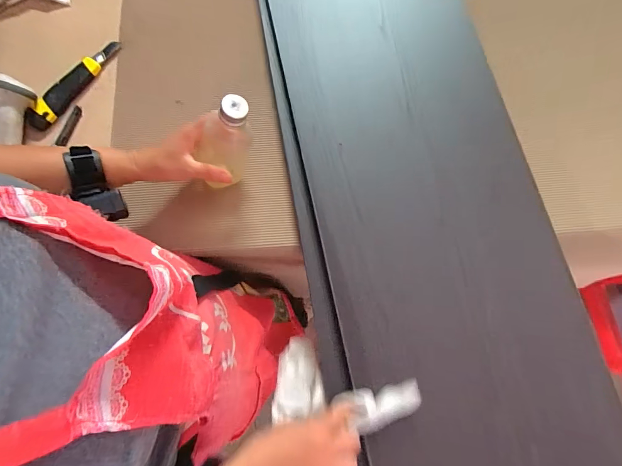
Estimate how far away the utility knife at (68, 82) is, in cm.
56.7
